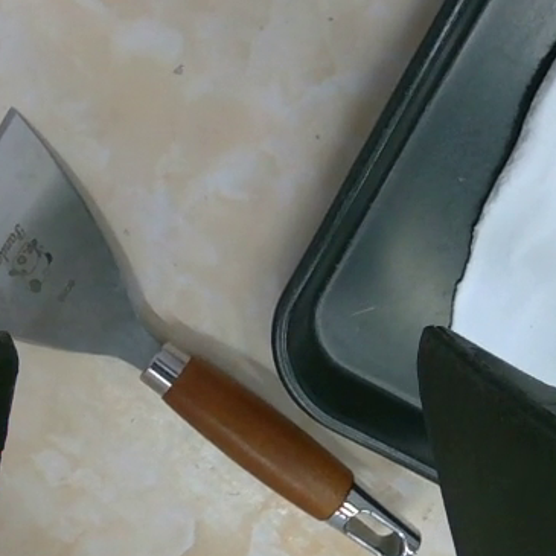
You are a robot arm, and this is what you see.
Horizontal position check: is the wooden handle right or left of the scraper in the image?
Right.

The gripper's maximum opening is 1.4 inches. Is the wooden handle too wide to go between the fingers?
No.

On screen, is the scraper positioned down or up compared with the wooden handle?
Up.

